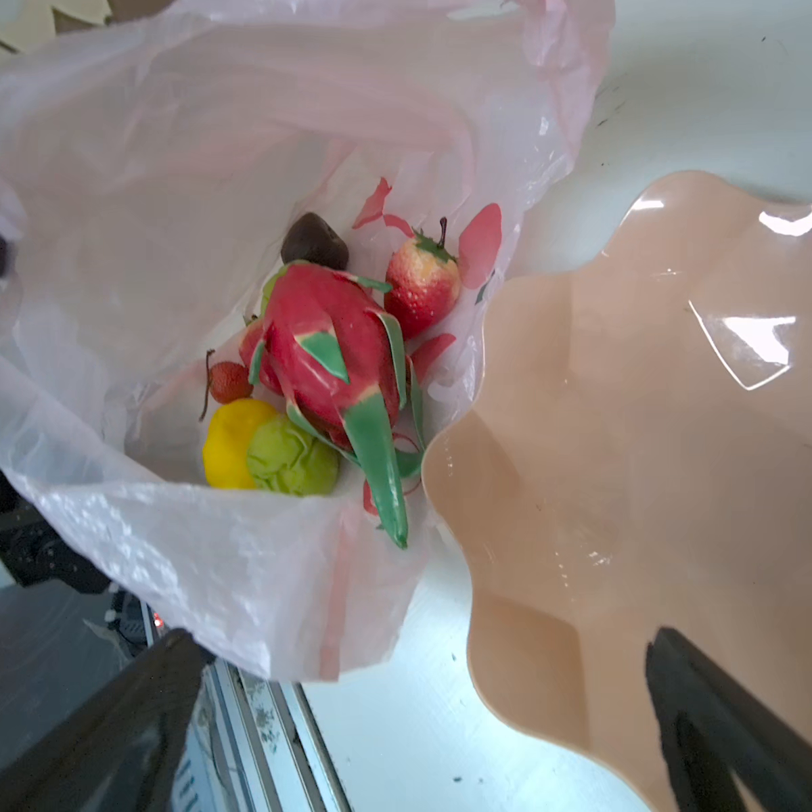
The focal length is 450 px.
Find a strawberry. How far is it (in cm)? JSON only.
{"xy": [421, 297], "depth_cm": 33.0}
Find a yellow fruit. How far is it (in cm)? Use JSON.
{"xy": [237, 421], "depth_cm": 37.0}
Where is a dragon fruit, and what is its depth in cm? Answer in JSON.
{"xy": [327, 348], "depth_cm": 28.7}
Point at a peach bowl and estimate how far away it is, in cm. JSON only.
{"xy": [751, 446], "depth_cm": 21.5}
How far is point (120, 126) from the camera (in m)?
0.190
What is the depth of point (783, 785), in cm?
6.0
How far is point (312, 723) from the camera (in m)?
0.295
